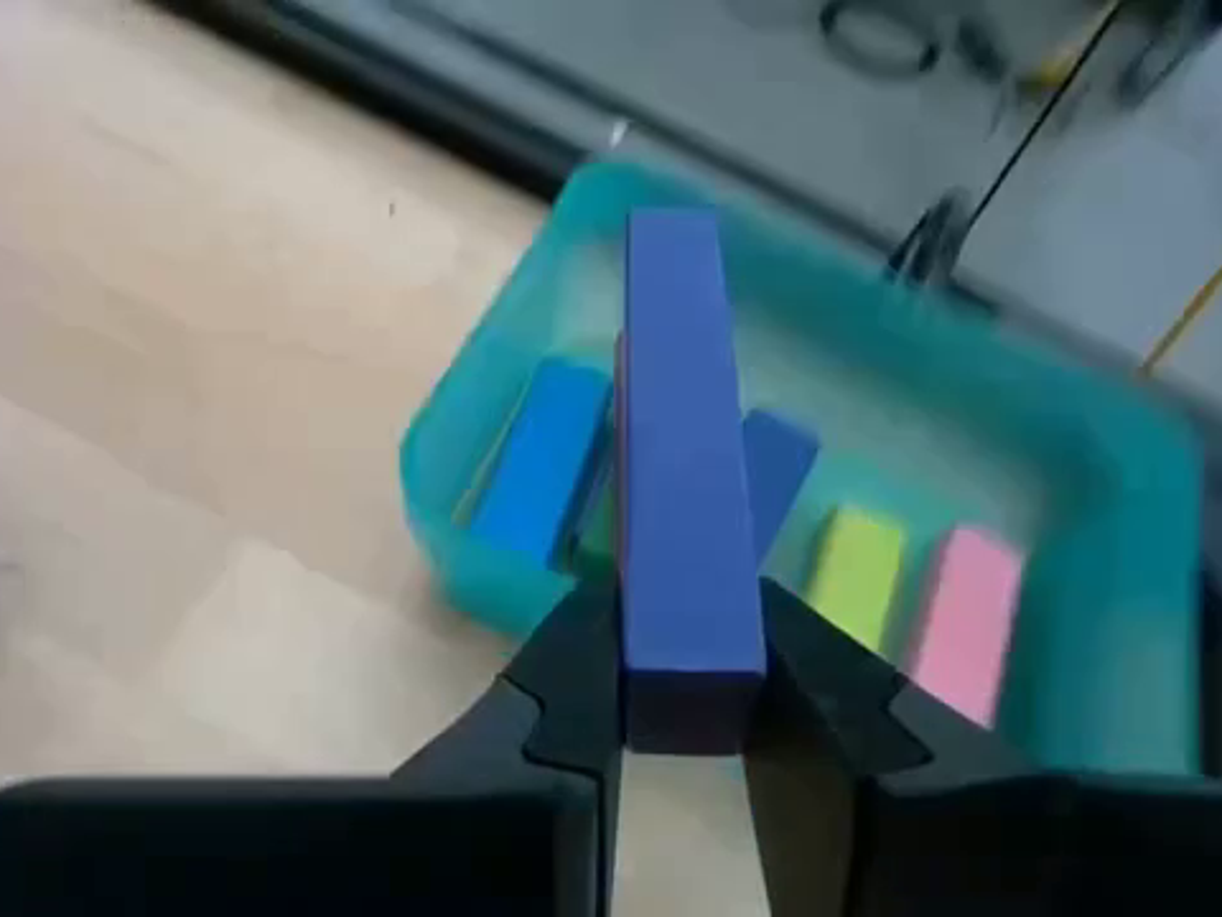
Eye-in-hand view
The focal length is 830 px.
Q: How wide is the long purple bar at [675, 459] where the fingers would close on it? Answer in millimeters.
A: 14 mm
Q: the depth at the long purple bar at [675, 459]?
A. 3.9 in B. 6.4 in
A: A
